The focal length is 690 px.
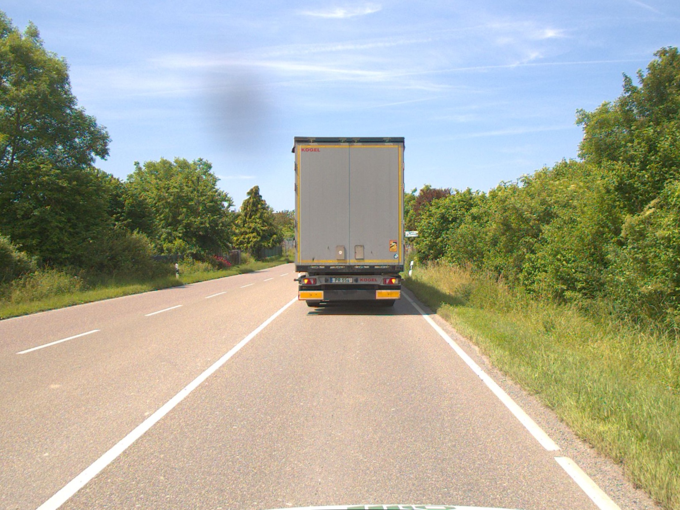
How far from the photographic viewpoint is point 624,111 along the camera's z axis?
3653cm

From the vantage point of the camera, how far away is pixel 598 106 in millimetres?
41446

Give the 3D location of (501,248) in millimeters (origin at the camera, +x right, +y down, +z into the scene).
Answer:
(5989, -228, 25291)

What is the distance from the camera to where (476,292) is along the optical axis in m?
20.9

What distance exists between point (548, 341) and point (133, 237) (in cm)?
2650

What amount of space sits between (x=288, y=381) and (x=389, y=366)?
163 centimetres

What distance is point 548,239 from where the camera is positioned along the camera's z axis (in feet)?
59.2

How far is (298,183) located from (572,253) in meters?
7.41

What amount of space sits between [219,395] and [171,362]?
2578 mm

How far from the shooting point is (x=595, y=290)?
54.4 ft

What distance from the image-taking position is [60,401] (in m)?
7.07

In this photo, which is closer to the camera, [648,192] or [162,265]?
[648,192]

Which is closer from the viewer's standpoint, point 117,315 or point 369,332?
point 369,332

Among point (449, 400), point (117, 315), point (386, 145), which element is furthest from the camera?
point (117, 315)

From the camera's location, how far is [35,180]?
2666 centimetres

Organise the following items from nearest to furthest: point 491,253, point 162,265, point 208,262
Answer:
point 491,253 < point 162,265 < point 208,262

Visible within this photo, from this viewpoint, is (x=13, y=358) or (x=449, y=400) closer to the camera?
(x=449, y=400)

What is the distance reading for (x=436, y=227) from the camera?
36320mm

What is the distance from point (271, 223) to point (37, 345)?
61.1m

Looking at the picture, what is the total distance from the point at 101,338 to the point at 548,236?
1150cm

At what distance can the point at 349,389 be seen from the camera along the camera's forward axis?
7.57m

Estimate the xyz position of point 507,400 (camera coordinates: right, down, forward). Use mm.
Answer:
(1719, 1417, 6989)

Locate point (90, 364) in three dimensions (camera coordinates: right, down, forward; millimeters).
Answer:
(-3345, 1400, 9340)
